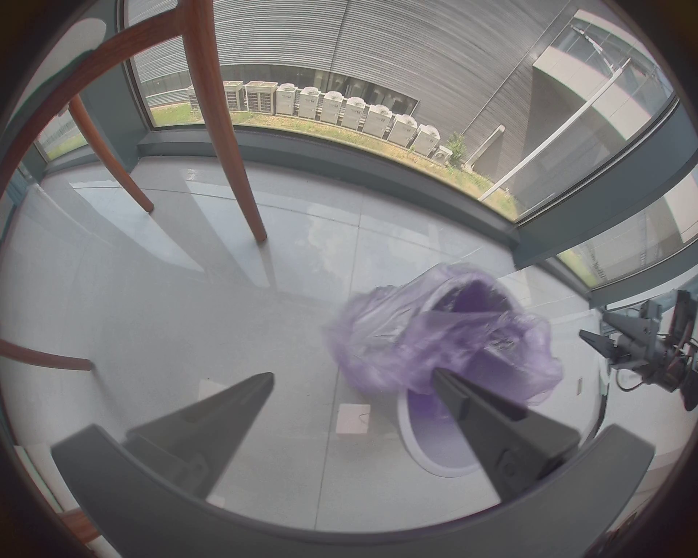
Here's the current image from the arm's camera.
Q: Roughly how far is the point at [514, 272] from the point at [385, 412] in the actual scene (m)?
A: about 0.681 meters
Q: Kindly provide the distance between the point at [250, 354] and the point at [267, 154]. In m, please.
A: about 0.481 meters
Q: I need to know which of the point at [514, 272] and the point at [321, 426] is farther from the camera.
A: the point at [514, 272]
Q: The point at [321, 426] is how far from the point at [231, 294] (m)?
A: about 0.311 meters
Q: I'd like the distance from the camera to the point at [385, 412]. In m, please.
A: about 0.339 meters
